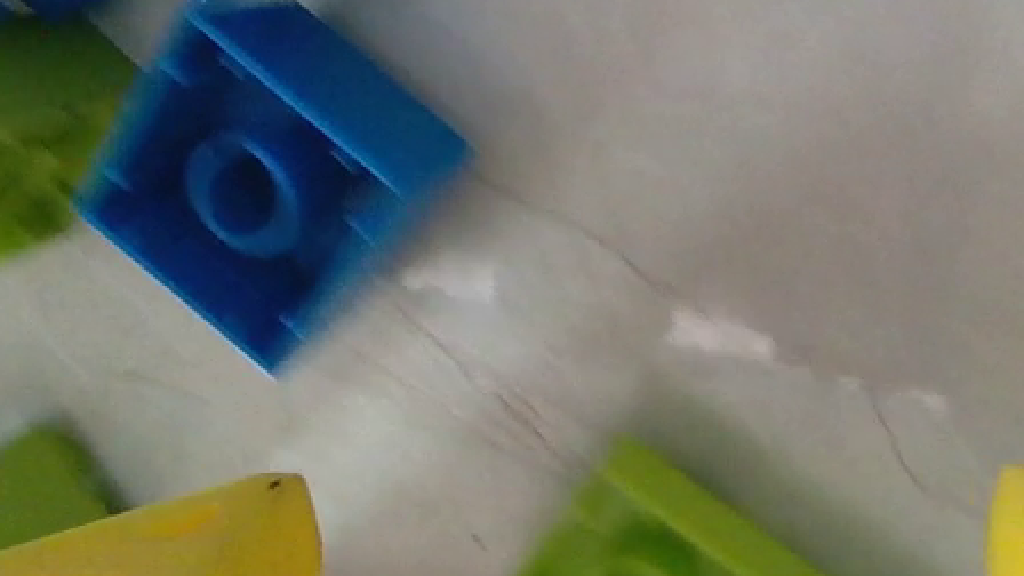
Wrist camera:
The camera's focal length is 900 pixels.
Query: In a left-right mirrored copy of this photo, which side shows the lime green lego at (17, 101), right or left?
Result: right
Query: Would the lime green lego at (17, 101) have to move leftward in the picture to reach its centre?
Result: no
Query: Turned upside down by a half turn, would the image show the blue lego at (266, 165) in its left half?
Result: no
